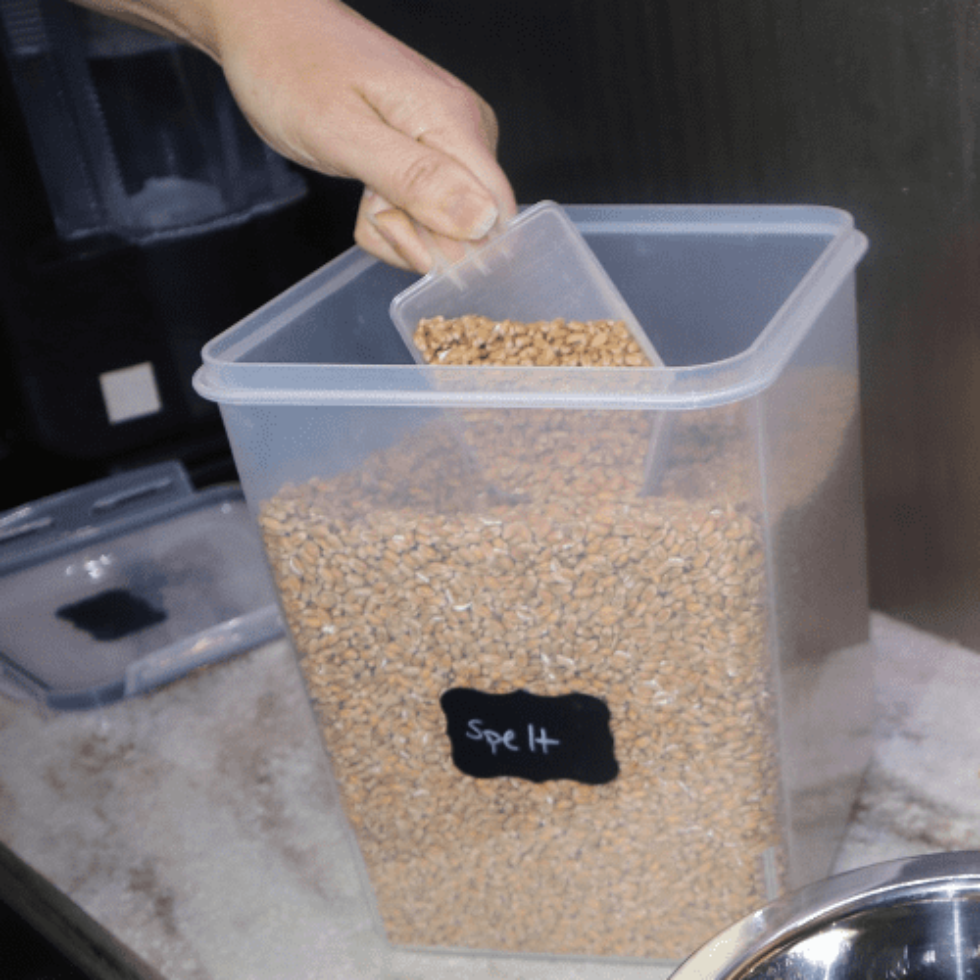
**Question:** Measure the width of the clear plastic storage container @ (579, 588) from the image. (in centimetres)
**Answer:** 20.8 cm

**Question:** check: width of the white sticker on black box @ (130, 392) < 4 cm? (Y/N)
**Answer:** Y

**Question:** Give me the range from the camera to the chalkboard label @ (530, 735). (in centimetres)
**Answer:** 64.7 cm

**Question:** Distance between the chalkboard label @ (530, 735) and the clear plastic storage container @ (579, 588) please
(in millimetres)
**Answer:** 64 mm

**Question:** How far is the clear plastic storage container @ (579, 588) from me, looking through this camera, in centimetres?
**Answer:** 61.7 cm

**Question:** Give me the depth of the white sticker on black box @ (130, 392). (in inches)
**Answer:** 39.5 in

